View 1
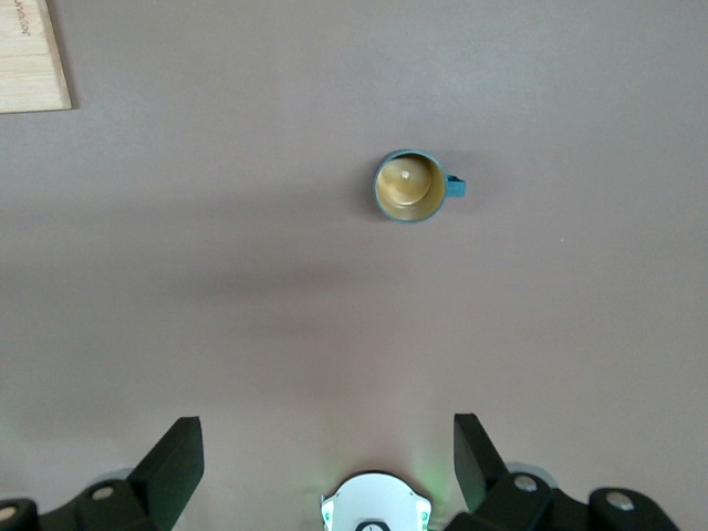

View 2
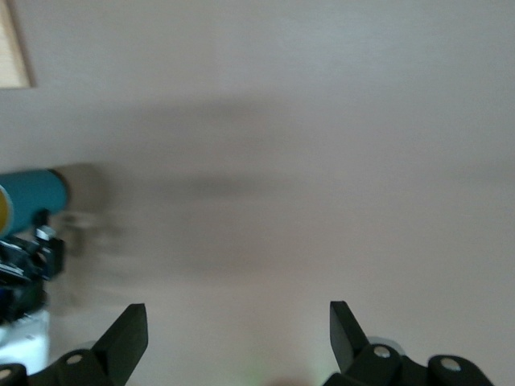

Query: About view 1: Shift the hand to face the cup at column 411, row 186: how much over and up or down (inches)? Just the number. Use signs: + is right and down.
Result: (3.4, -4.7)
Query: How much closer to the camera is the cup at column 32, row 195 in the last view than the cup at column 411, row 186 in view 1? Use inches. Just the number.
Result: 5.9
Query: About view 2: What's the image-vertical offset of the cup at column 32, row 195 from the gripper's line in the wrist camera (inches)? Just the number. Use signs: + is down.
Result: -1.1
